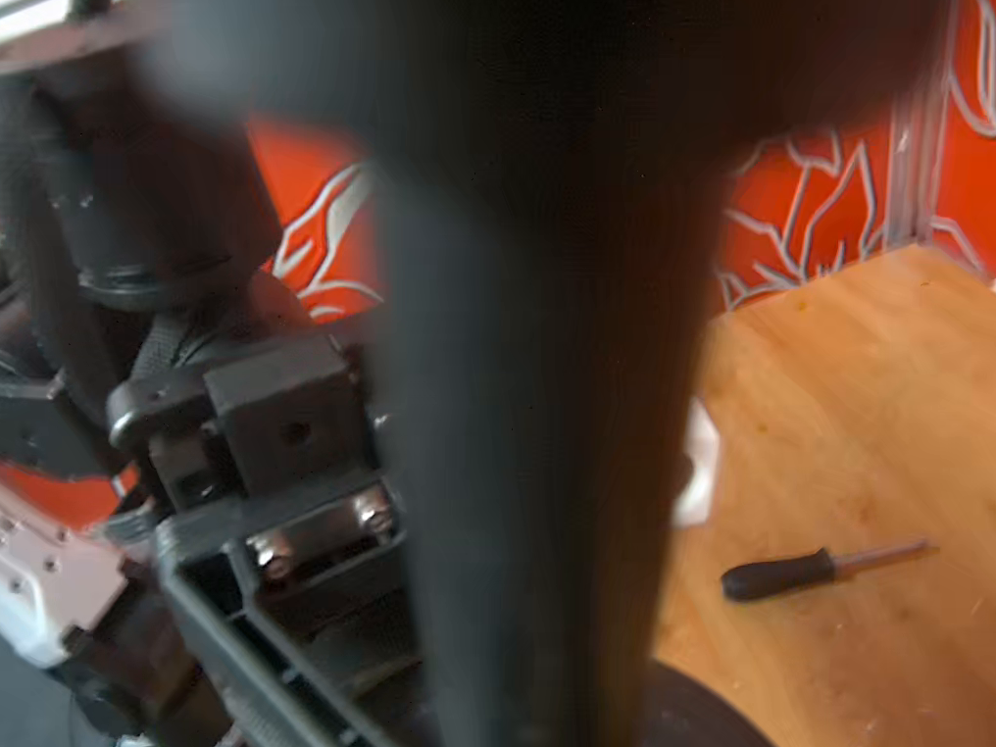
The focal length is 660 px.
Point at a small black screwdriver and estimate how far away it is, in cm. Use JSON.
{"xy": [756, 579], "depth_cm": 46.1}
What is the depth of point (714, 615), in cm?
46.6
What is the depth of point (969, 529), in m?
0.461
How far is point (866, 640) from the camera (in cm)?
42.5
